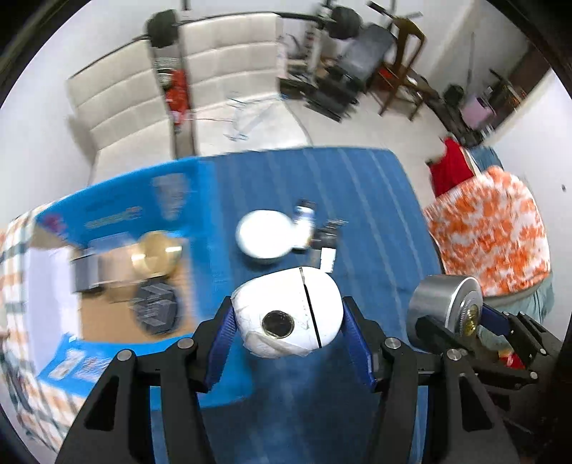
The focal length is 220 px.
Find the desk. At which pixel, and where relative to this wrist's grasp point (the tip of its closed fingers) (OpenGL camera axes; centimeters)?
(357,186), offset (12.3, 13.4, -23.2)

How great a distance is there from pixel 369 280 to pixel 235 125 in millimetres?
748

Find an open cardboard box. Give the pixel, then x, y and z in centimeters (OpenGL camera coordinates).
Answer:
(107, 200), at (-23.4, 5.4, -20.8)

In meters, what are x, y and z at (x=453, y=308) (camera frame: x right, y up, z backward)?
(0.119, -0.047, -0.119)

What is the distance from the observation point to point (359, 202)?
35.2 cm

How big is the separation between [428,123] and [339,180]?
2192mm

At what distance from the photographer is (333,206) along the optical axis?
0.343 m

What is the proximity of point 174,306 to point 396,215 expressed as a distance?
0.377 metres

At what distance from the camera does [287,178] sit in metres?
0.347

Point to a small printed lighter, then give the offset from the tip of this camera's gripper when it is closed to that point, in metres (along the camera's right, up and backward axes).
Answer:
(304, 221), offset (0.024, 0.066, -0.192)

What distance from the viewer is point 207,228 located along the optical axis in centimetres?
19.9

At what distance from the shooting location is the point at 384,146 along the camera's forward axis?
1.406 m

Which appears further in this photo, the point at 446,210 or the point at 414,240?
the point at 446,210

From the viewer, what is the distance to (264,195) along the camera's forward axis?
0.332 meters

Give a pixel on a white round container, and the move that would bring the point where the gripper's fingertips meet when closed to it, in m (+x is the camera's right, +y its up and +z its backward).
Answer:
[265,234], offset (-0.029, 0.045, -0.148)

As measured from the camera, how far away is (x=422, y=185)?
1.348 meters

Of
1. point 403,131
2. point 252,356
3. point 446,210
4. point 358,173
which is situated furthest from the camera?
point 403,131

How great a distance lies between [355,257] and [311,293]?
24.0 centimetres

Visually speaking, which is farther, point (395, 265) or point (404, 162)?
point (404, 162)

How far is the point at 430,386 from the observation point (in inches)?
2.38

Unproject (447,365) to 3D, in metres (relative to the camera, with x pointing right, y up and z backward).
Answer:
(0.060, -0.047, -0.056)

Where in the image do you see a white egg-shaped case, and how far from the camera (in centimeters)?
(286, 315), 10.0 centimeters
